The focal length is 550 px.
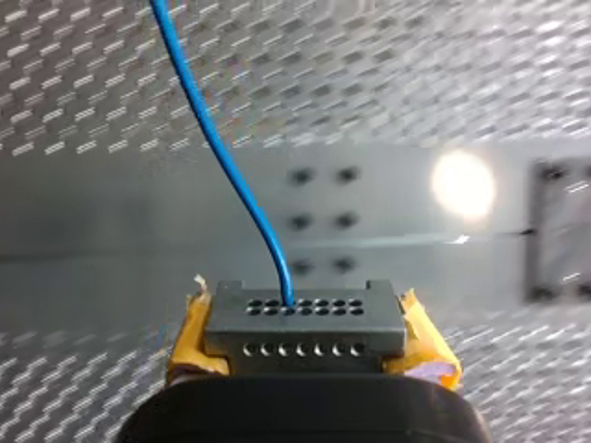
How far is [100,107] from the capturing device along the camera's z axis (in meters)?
0.359

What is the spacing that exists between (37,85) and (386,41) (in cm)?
22.4

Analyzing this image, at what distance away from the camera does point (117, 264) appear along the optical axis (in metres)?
0.371

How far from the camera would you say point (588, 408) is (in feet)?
1.317

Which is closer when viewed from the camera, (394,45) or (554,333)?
(394,45)

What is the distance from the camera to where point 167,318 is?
1.235 feet

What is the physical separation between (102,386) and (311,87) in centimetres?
24.6

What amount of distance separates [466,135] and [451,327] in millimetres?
133

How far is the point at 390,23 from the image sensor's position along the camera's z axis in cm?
36.3

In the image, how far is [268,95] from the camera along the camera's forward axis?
1.195 feet

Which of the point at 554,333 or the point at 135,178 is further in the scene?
the point at 554,333

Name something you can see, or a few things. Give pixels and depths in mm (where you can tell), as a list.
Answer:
- perforated table [39, 91]: 356 mm
- blue cable [217, 139]
- grey connector [300, 320]

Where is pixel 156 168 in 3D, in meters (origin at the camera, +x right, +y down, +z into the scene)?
(-0.091, -0.034, 0.366)

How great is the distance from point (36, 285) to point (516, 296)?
1.073ft

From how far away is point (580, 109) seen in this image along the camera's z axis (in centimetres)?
37.6

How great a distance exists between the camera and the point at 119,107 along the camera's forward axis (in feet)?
1.181

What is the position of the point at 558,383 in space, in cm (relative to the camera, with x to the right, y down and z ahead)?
(18.9, 11.6, 39.8)
